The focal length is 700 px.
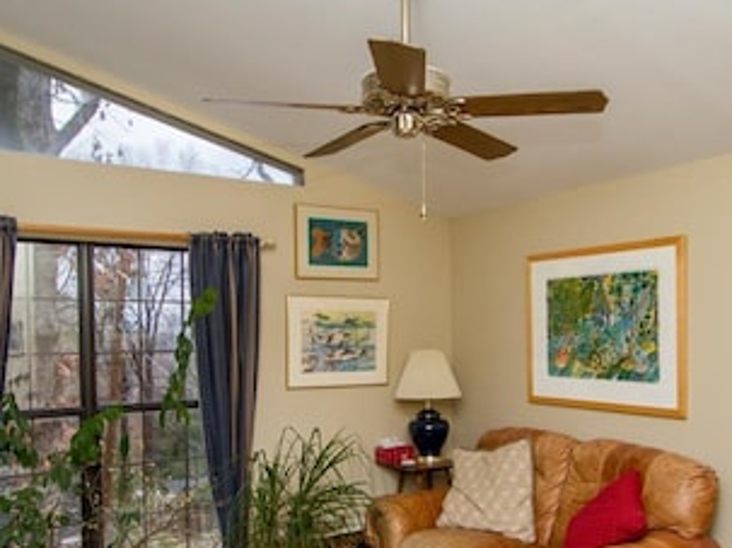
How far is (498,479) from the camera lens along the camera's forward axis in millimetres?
3819

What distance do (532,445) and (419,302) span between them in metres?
1.37

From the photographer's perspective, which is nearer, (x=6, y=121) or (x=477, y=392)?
(x=6, y=121)

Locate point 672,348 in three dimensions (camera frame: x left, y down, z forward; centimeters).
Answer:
(-155, 38, 337)

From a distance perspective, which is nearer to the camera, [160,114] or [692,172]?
[692,172]

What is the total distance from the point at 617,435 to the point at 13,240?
329 cm

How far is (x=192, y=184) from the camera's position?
165 inches

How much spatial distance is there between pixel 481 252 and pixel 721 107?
2064mm

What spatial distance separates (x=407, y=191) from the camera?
4697 mm

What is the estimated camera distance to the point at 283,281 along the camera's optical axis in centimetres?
438

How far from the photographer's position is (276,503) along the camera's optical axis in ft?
12.0

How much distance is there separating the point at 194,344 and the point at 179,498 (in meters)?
0.91

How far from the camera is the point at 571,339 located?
395cm

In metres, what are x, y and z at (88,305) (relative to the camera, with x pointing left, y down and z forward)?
(1.50, 0.19, 3.96)

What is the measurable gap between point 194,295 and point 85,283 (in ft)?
1.86

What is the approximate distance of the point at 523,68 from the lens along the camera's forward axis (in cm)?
287

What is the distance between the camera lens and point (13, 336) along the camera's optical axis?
12.4 feet

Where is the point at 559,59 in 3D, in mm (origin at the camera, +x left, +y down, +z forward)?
(-768, -837, 2762)

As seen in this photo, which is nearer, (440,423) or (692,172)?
(692,172)

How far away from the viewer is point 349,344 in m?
4.54

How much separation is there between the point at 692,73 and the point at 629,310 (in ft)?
4.45
